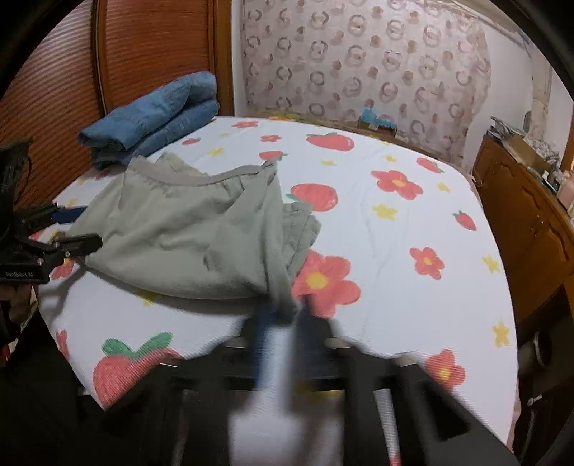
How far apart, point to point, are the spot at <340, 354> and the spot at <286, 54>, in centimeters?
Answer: I get 222.7 cm.
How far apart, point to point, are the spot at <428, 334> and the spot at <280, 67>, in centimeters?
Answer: I get 221.8 cm.
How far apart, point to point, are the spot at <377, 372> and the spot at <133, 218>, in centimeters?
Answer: I get 20.9 cm.
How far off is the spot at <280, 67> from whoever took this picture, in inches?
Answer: Around 61.9 in.
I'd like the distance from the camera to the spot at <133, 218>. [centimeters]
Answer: The spot at <133, 218> sits about 17.4 cm away.
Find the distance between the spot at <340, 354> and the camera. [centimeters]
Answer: About 7.6 cm from the camera.
